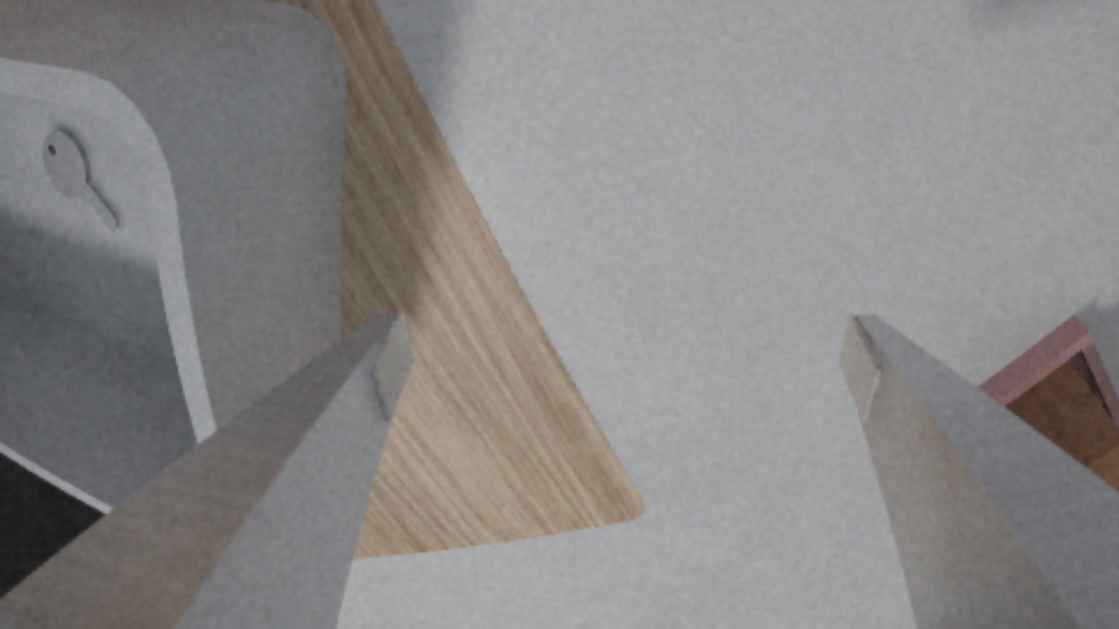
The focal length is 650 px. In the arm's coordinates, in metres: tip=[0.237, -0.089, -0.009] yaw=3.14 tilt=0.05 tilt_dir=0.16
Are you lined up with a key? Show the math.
Key: pixel (75, 174)
Where the gripper would land: (641, 160)
Offset right in the picture ≈ -0.198 m
Offset up in the picture ≈ 0.002 m
Picture right, in the arm's axes = (cos(yaw), sin(yaw)) = (cos(3.14), sin(3.14)) = (-1.000, 0.002)
Picture up, in the arm's axes = (-sin(yaw), cos(yaw)) = (-0.002, -1.000)
Move = offset right × picture right + offset up × picture up = -0.198 × (-1.000, 0.002) + 0.002 × (-0.002, -1.000) = (0.198, -0.002) m
Goal = tip + move = (0.237, -0.089) + (0.198, -0.002) = (0.435, -0.091) m
Distance to move = √(0.198² + (-0.002)²) = 0.198 m
Lined up (within 0.02 m)? 0.198 ≥ 0.02, so no
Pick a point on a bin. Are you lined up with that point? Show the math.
Bin: pixel (49, 271)
Where the gripper would land: (641, 160)
Offset right in the picture ≈ -0.245 m
Offset up in the picture ≈ -0.041 m
Picture right, in the arm's axes = (cos(yaw), sin(yaw)) = (cos(3.14), sin(3.14)) = (-1.000, 0.002)
Picture up, in the arm's axes = (-sin(yaw), cos(yaw)) = (-0.002, -1.000)
Move = offset right × picture right + offset up × picture up = -0.245 × (-1.000, 0.002) + (-0.041) × (-0.002, -1.000) = (0.245, 0.041) m
Goal = tip + move = (0.237, -0.089) + (0.245, 0.041) = (0.482, -0.048) m
Distance to move = √(0.245² + 0.041²) = 0.248 m
Lined up (within 0.02 m)? 0.248 ≥ 0.02, so no
